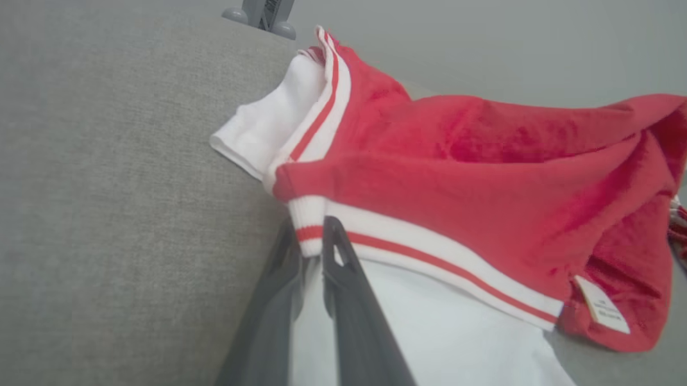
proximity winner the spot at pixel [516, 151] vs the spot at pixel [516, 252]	The spot at pixel [516, 252].
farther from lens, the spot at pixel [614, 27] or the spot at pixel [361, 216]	The spot at pixel [614, 27].
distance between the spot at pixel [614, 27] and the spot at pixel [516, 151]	24.7 inches.
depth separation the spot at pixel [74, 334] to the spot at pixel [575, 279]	4.1 inches.
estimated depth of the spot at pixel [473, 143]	7.7 inches.
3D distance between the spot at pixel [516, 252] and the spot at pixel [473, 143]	2.7 inches.
